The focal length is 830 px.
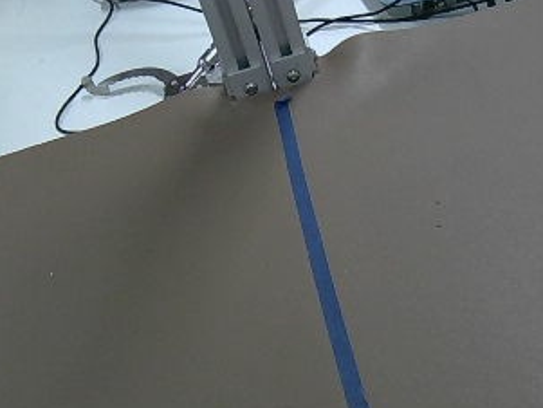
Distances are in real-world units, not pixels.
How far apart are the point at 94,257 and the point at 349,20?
444 mm

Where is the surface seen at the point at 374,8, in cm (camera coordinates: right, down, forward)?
(10.9, -20.6, 88.7)

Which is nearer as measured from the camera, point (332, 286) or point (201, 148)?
point (332, 286)

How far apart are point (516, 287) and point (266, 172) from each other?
199 millimetres

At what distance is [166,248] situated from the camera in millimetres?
538

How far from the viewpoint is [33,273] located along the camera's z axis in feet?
1.830

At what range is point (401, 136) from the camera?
1.818ft

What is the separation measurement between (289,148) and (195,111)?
0.331 feet

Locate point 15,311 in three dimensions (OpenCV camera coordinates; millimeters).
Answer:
(-161, 68, 534)

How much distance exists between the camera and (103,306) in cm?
51.5

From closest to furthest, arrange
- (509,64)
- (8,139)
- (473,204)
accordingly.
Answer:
(473,204) → (509,64) → (8,139)

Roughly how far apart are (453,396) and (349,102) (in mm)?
263

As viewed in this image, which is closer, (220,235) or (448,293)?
(448,293)

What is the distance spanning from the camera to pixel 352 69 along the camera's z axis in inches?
24.62

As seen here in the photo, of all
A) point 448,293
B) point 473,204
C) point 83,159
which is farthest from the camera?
point 83,159

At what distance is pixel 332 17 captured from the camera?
89.8 centimetres

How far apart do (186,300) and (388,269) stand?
4.80 inches

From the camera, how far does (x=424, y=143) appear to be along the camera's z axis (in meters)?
0.542

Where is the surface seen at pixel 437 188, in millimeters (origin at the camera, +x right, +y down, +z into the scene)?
(102, -10, 509)

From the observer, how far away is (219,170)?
0.581 m

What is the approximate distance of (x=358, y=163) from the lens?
546 millimetres

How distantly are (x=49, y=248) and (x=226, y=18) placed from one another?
0.649 ft

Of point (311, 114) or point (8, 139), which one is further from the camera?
point (8, 139)
